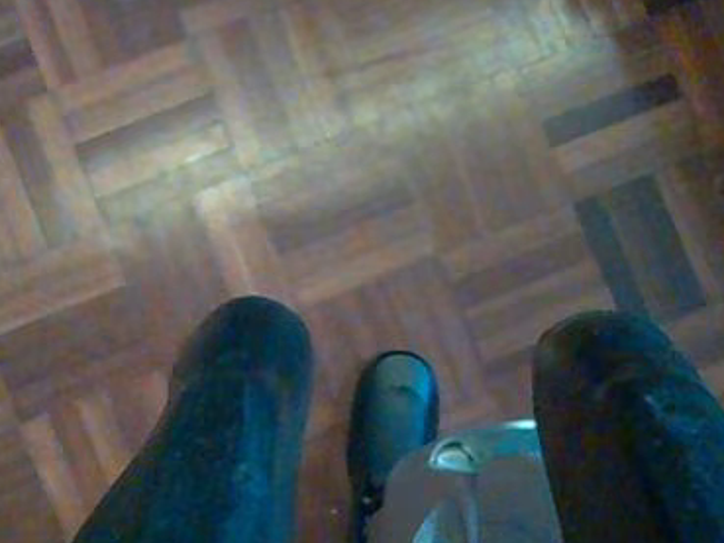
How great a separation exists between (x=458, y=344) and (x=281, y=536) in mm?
609

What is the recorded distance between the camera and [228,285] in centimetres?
66.1

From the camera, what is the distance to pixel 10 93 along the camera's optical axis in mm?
662

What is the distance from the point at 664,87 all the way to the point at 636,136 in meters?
0.05

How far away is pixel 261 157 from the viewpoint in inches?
26.34

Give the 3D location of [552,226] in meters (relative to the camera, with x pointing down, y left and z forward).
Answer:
(-0.038, -0.163, 0.675)

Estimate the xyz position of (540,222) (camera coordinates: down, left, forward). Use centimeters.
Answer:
(-4.1, -15.3, 67.5)

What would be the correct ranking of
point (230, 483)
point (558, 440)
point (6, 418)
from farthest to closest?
point (6, 418) > point (558, 440) > point (230, 483)

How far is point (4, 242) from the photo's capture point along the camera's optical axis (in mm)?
662

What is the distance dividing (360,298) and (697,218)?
29.9 centimetres

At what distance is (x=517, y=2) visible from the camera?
26.81 inches

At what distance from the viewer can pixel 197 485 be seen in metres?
0.06

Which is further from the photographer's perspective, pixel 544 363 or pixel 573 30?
pixel 573 30

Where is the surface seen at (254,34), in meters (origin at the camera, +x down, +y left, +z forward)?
(-0.200, 0.091, 0.675)

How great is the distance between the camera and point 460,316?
66.9 cm

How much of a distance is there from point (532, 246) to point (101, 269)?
0.36 meters

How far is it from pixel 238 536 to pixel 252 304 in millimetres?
40

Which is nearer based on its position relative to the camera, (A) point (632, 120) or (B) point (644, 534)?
(B) point (644, 534)

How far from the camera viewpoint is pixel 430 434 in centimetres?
62.9

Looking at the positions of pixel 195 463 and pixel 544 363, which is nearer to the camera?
pixel 195 463

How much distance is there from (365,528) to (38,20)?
498 mm

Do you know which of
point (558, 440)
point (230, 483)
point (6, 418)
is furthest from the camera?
point (6, 418)

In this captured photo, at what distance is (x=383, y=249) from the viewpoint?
0.67 m
